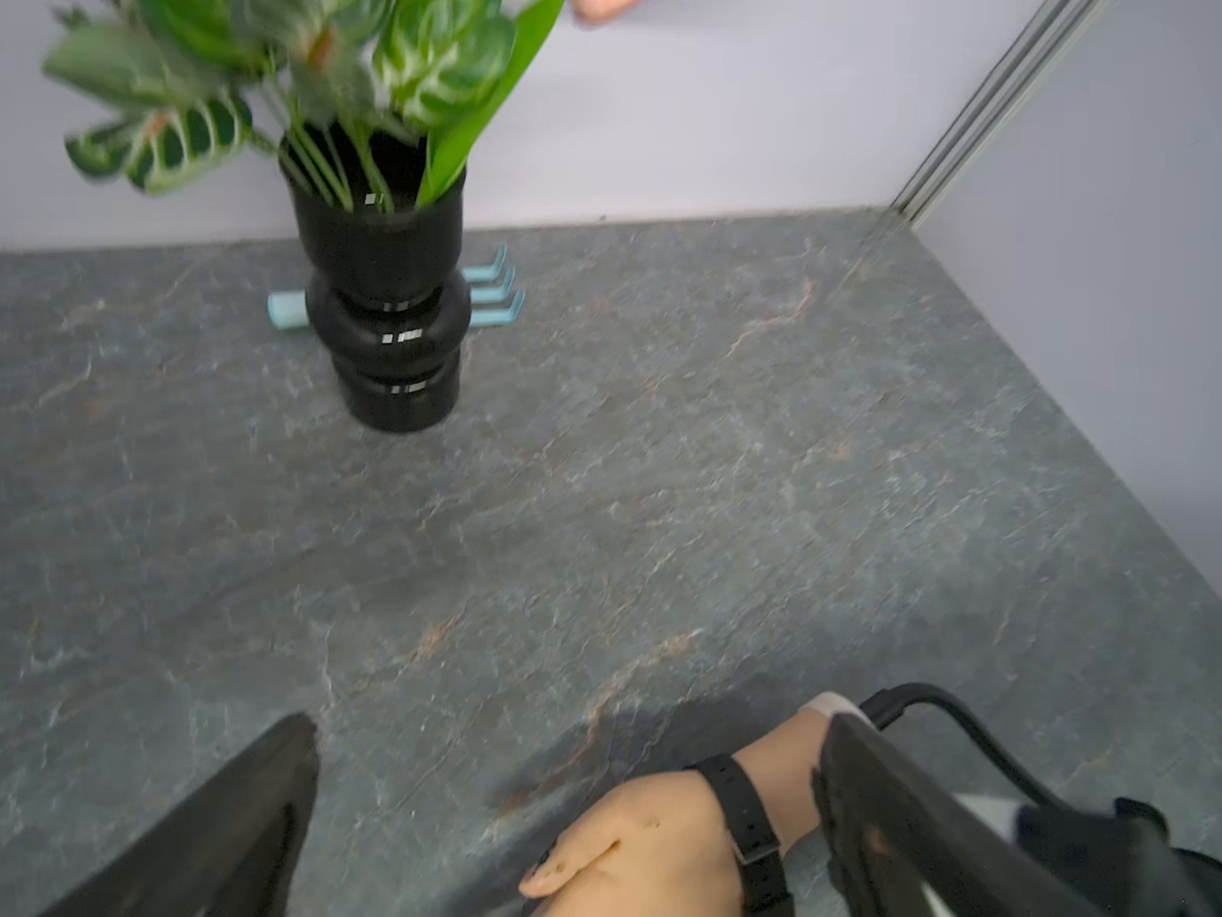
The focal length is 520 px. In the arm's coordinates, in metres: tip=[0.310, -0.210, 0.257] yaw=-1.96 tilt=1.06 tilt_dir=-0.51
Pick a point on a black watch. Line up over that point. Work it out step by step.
Black watch: pixel (758, 845)
Where the gripper would land: (474, 791)
Offset right in the image: about 0.121 m
Offset up in the image: about -0.022 m
Image right, in the arm's axes = (cos(yaw), sin(yaw)) = (cos(-1.96), sin(-1.96)) = (-0.379, -0.925)
Image up, in the arm's axes = (-sin(yaw), cos(yaw)) = (0.925, -0.379)
Move = offset right * image right + offset up * image up = 0.121 * (-0.379, -0.925) + (-0.022) * (0.925, -0.379) = (-0.066, -0.104) m
Goal = tip + move = (0.310, -0.210) + (-0.066, -0.104) = (0.244, -0.314) m
Distance to move = sqrt((-0.066)^2 + (-0.104)^2) = 0.123 m
Lined up before the move (within 0.02 m)? 0.123 >= 0.02, so no
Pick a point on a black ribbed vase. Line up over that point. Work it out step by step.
Black ribbed vase: pixel (386, 291)
Where the gripper would land: (474, 791)
Offset right in the image: about -0.076 m
Offset up in the image: about 0.216 m
Image right, in the arm's axes = (cos(yaw), sin(yaw)) = (cos(-1.96), sin(-1.96)) = (-0.379, -0.925)
Image up, in the arm's axes = (-sin(yaw), cos(yaw)) = (0.925, -0.379)
Move = offset right * image right + offset up * image up = -0.076 * (-0.379, -0.925) + 0.216 * (0.925, -0.379) = (0.229, -0.012) m
Goal = tip + move = (0.310, -0.210) + (0.229, -0.012) = (0.539, -0.222) m
Distance to move = sqrt(0.229^2 + (-0.012)^2) = 0.229 m
Lined up before the move (within 0.02 m)? 0.229 >= 0.02, so no
